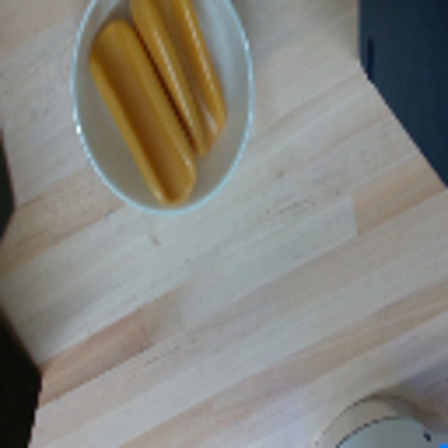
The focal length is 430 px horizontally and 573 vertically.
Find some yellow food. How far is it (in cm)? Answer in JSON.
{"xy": [124, 75], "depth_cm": 27.2}
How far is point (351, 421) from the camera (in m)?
0.466
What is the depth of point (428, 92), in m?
0.228
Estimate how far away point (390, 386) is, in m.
0.473
